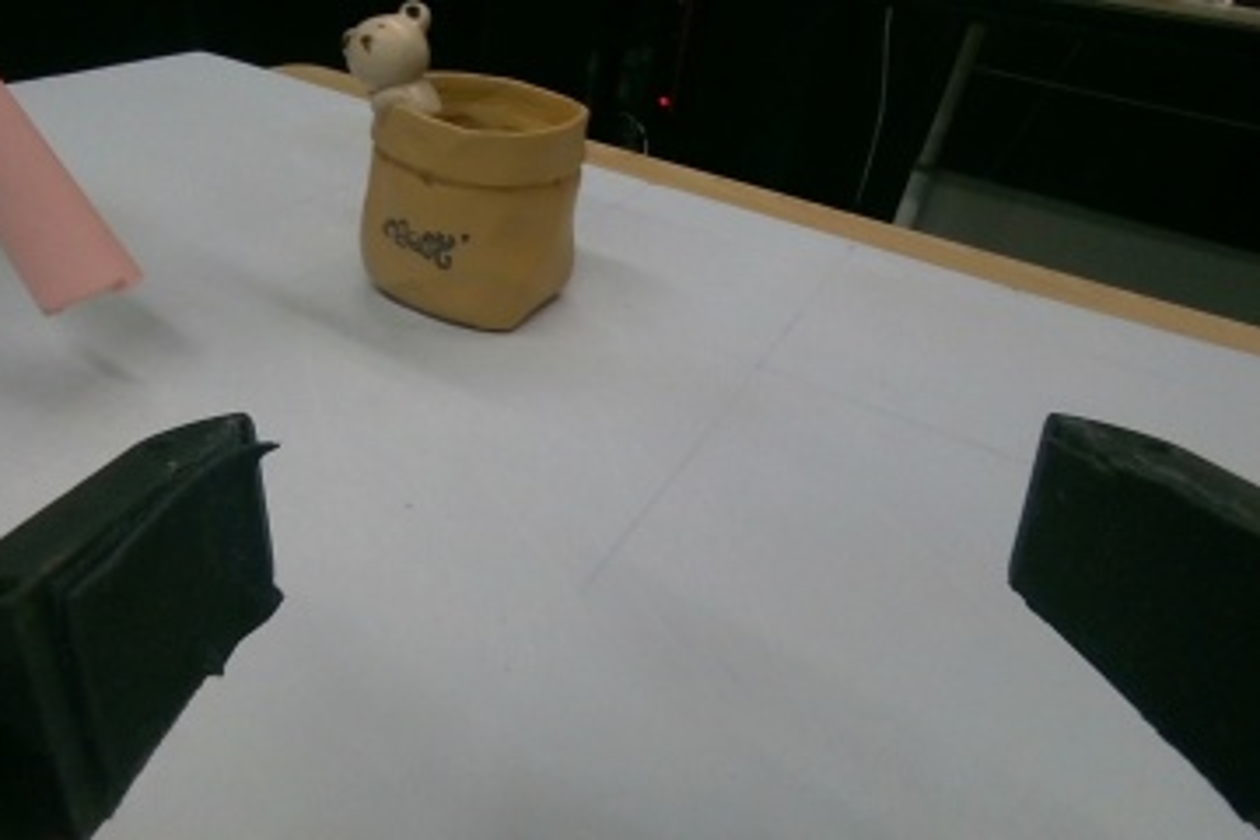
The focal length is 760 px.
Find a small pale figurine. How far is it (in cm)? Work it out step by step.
Position in the image: (383, 43)
Edges: (353, 66), (429, 58)
Size in the image = sqrt((429 - 353)**2 + (66 - 58)**2) = 76 px
Physical size ~ 2.6 cm
Depth = focal length * physical size / size in the image = 760 * 2.6 / 76 = 26.0 cm
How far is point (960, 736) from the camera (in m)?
0.171
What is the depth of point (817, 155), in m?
1.665
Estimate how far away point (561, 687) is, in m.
0.173
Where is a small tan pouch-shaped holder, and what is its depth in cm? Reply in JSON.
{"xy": [477, 166], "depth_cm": 25.3}
